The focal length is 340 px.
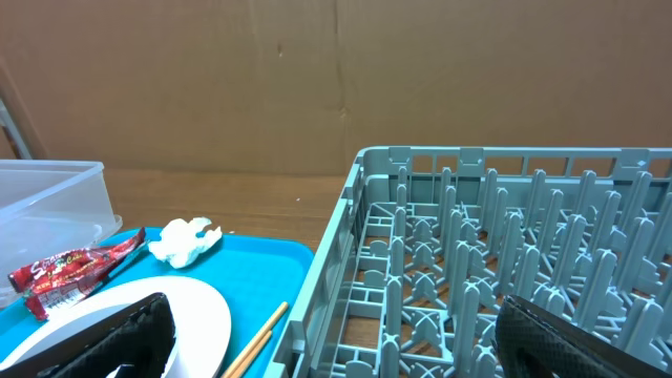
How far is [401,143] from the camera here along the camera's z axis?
595 mm

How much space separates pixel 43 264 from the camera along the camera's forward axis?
0.355 meters

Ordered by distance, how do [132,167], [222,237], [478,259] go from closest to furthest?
1. [478,259]
2. [222,237]
3. [132,167]

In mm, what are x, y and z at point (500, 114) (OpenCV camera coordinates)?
(265, -115, 535)

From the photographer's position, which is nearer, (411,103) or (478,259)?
(478,259)

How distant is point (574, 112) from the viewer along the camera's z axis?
50.9cm

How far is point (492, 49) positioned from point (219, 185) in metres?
0.514

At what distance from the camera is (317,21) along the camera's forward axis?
0.538 meters

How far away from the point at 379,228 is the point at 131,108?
58.9cm

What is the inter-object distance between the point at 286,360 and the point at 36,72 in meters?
0.894

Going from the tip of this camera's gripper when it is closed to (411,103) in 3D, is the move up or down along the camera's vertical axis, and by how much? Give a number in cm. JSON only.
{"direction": "up", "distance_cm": 17.4}

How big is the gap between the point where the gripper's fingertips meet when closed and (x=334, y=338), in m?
0.196

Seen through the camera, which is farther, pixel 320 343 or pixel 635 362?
pixel 320 343

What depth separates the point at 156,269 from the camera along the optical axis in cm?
41.6

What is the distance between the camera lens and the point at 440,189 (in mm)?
472

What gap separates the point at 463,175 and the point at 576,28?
259 millimetres

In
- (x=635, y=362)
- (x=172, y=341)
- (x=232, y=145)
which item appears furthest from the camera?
(x=232, y=145)

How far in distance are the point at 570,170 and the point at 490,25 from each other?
0.762 feet

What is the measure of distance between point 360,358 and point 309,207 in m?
0.296

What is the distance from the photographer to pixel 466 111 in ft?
1.792

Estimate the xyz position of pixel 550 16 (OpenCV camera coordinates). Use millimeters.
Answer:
(301, -237, 465)

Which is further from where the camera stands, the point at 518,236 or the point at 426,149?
the point at 426,149

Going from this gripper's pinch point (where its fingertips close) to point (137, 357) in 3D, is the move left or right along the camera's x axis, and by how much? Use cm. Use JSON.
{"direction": "left", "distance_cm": 4.6}

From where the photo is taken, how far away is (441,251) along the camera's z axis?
0.392 meters

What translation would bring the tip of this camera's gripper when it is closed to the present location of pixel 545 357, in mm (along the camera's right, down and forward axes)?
(47, 3, -21)

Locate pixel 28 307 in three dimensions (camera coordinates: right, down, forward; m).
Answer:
(-0.306, 0.120, 0.340)

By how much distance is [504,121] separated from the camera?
539 mm
